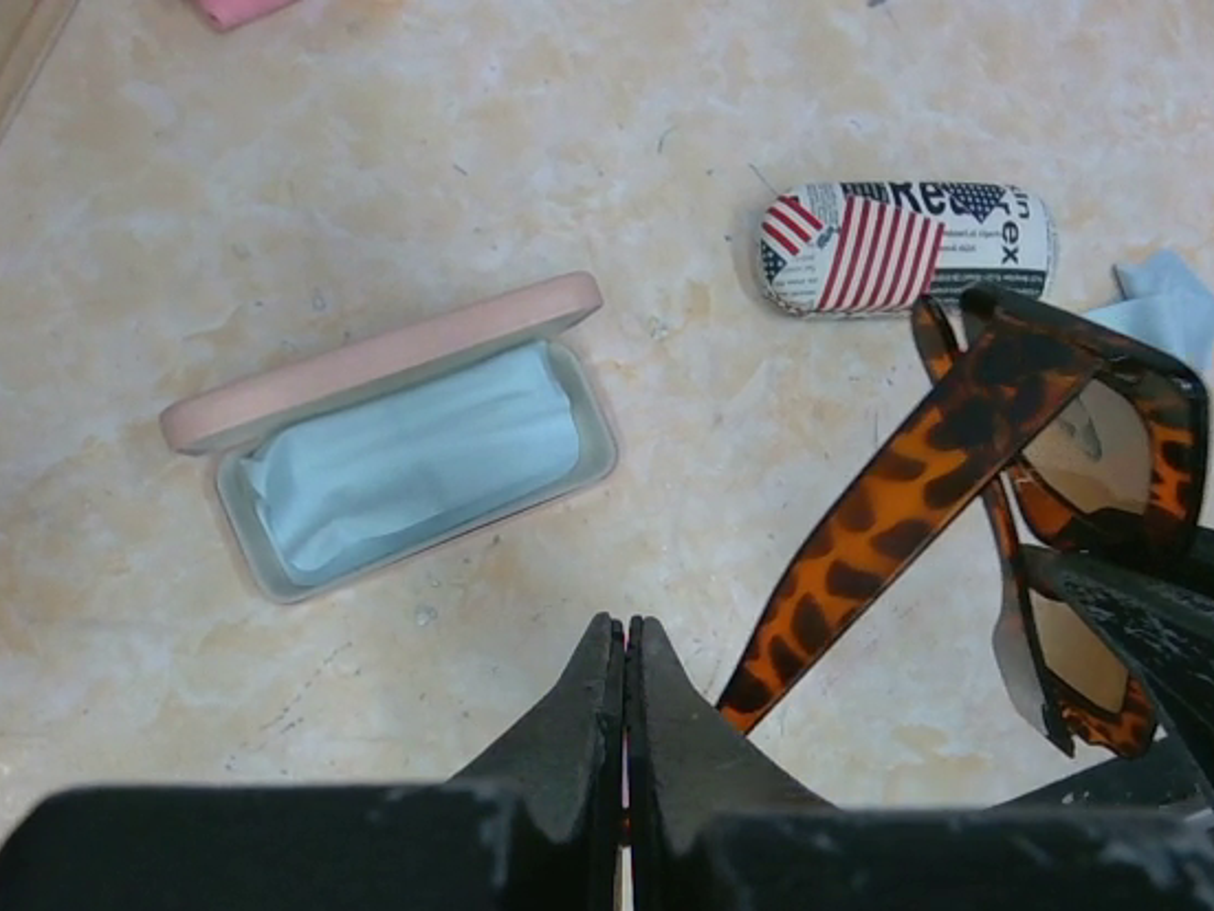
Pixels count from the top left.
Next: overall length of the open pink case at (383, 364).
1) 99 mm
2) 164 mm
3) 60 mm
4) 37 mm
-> 2
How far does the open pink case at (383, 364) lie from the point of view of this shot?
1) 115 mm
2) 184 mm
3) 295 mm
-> 3
